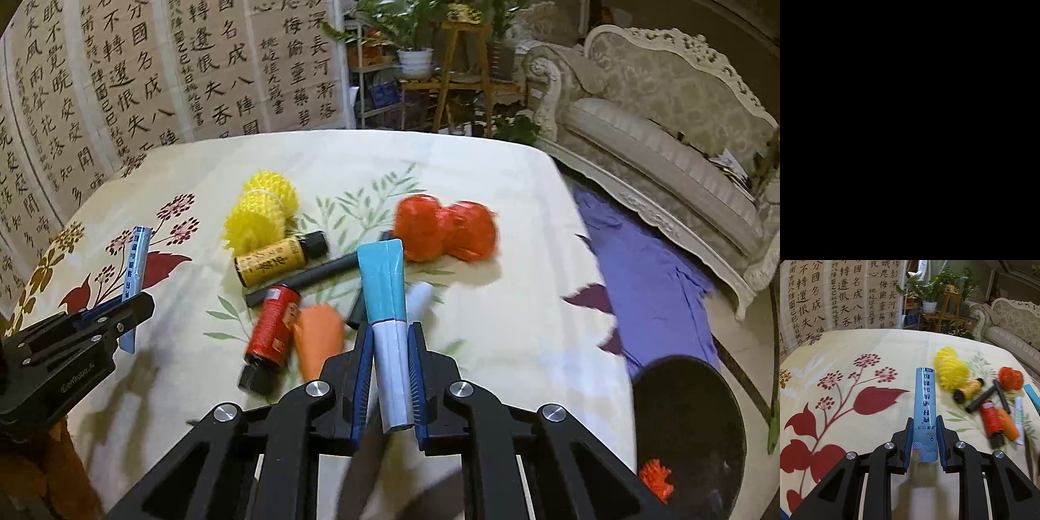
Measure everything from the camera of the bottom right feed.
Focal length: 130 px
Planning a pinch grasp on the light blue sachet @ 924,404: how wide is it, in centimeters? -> About 2.0 cm
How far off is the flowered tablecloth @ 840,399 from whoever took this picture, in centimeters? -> About 16.4 cm
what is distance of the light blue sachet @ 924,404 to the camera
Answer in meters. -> About 0.113 m
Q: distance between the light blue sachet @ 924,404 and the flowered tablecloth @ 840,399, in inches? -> About 5.5 in
